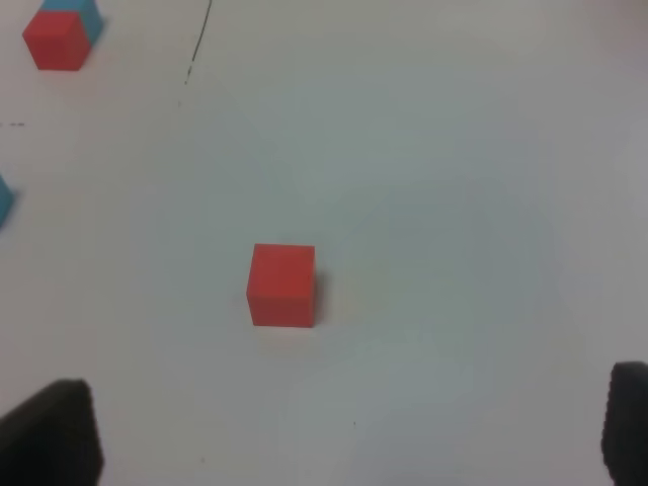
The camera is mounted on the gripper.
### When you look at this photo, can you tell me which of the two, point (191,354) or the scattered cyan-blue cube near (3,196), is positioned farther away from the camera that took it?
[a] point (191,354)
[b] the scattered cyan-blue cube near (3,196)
[b] the scattered cyan-blue cube near (3,196)

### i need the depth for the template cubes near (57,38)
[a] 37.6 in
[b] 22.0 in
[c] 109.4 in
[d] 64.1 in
[b] 22.0 in

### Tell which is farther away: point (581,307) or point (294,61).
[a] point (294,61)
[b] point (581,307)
[a] point (294,61)

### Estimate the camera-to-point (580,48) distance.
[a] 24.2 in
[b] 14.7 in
[a] 24.2 in

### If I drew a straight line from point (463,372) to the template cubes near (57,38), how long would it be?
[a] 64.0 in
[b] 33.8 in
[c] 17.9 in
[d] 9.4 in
[c] 17.9 in

